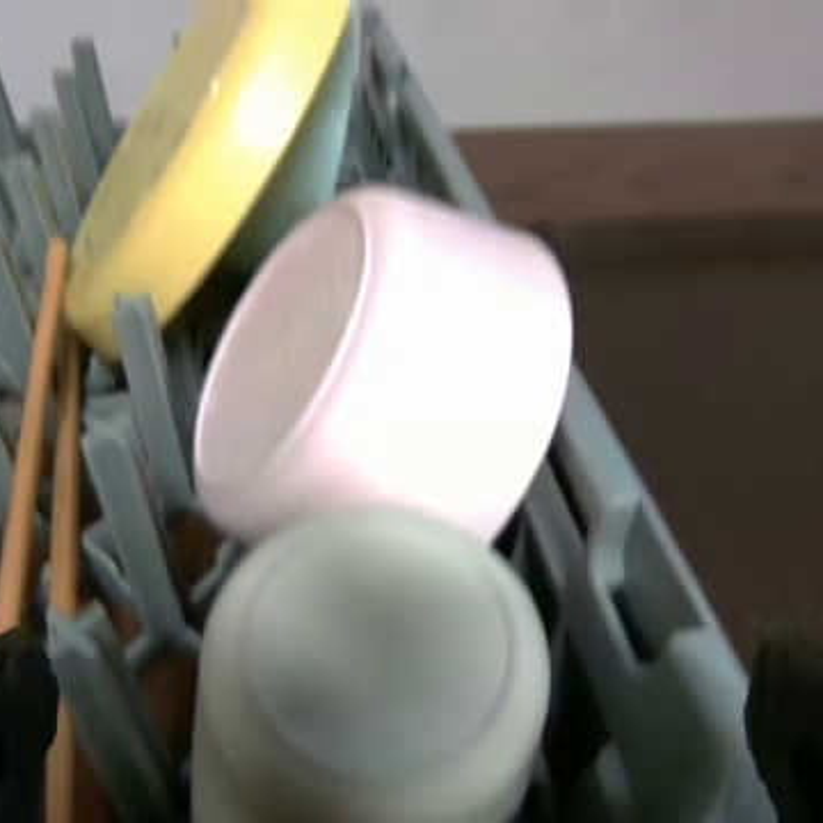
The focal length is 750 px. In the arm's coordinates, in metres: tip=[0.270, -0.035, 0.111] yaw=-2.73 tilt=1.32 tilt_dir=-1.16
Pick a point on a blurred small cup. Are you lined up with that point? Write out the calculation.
Blurred small cup: at (364, 664)
Going straight down, the gripper lands at: (381, 750)
Error right in the picture ≈ -0.002 m
Error up in the picture ≈ 0.013 m
Picture right, in the arm's axes = (cos(yaw), sin(yaw)) = (cos(-2.73), sin(-2.73)) = (-0.916, -0.400)
Picture up, in the arm's axes = (-sin(yaw), cos(yaw)) = (0.400, -0.916)
Move = error right * picture right + error up * picture up = -0.002 * (-0.916, -0.400) + 0.013 * (0.400, -0.916) = (0.007, -0.011) m
Goal = tip + move = (0.270, -0.035) + (0.007, -0.011) = (0.277, -0.046) m
Distance to move = sqrt(0.007^2 + (-0.011)^2) = 0.013 m
Lined up (within 0.02 m)? 0.013 < 0.02, so yes
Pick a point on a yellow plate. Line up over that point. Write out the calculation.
Yellow plate: at (206, 158)
Going straight down, the gripper lands at: (381, 750)
Error right in the picture ≈ -0.052 m
Error up in the picture ≈ 0.156 m
Picture right, in the arm's axes = (cos(yaw), sin(yaw)) = (cos(-2.73), sin(-2.73)) = (-0.916, -0.400)
Picture up, in the arm's axes = (-sin(yaw), cos(yaw)) = (0.400, -0.916)
Move = error right * picture right + error up * picture up = -0.052 * (-0.916, -0.400) + 0.156 * (0.400, -0.916) = (0.110, -0.122) m
Goal = tip + move = (0.270, -0.035) + (0.110, -0.122) = (0.380, -0.157) m
Distance to move = sqrt(0.110^2 + (-0.122)^2) = 0.164 m
Already lined up (within 0.02 m)? 0.164 >= 0.02, so no
